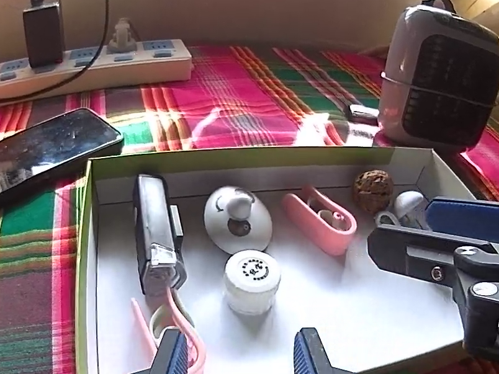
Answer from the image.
**Toward the grey heater: must the charger shift left or right in the frame?
(1) right
(2) left**
1

**Against the charger as a reference, what is the depth of the white dome gadget relative to the camera? Choose farther or closer.
(1) farther
(2) closer**
2

**In the frame, is the white dome gadget to the right or to the left of the black phone?
(1) left
(2) right**
2

